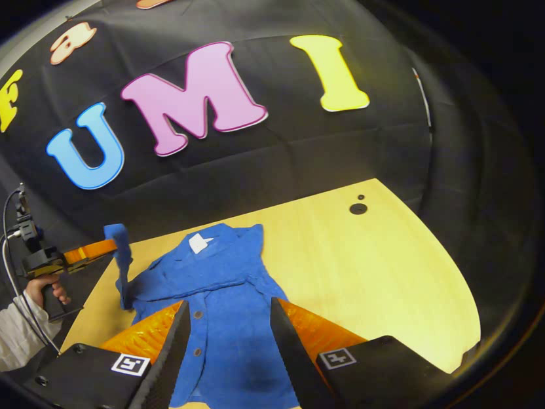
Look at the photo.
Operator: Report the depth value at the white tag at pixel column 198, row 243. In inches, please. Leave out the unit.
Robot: 25.5
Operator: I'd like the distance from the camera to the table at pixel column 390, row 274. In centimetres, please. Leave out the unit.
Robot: 36.8
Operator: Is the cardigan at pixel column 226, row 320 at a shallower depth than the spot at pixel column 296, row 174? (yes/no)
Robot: Yes.
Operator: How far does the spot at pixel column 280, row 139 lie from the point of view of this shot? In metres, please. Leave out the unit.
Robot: 0.581
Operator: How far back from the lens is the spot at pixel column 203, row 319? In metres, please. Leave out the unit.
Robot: 0.363
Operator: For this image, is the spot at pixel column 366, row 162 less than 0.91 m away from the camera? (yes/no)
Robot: Yes.
